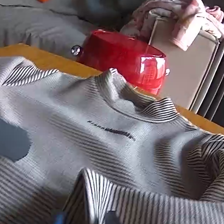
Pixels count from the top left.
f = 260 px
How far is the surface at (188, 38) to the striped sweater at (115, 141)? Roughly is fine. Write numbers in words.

seventy-one centimetres

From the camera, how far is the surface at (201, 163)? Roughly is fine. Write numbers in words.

twenty-eight centimetres

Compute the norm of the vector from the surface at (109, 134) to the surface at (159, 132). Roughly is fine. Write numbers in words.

seven centimetres

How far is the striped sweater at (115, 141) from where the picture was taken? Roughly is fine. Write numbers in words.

twenty-eight centimetres

